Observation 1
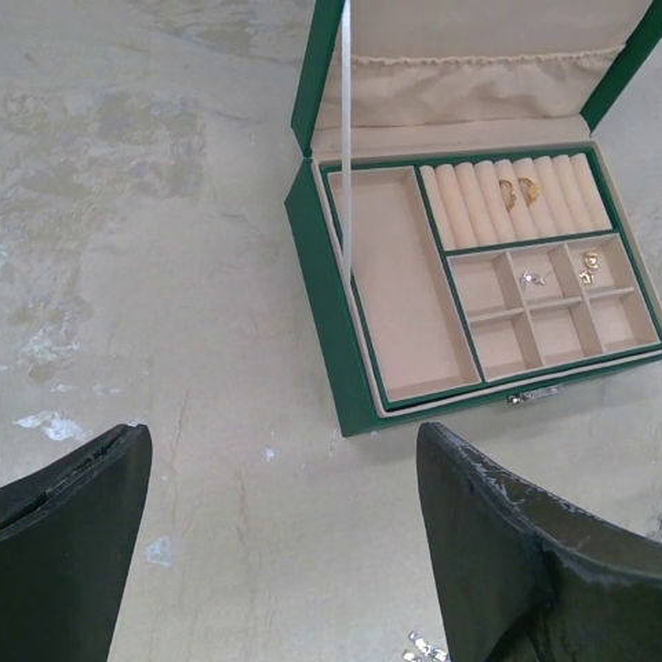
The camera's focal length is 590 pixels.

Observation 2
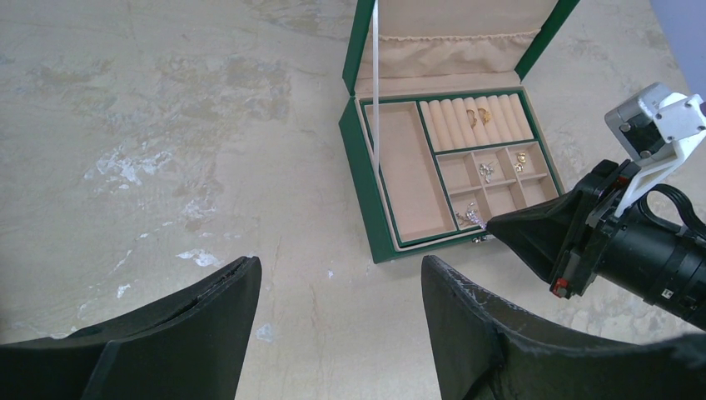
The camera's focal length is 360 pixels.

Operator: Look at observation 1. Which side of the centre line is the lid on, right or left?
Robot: Right
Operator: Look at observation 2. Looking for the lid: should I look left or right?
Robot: Right
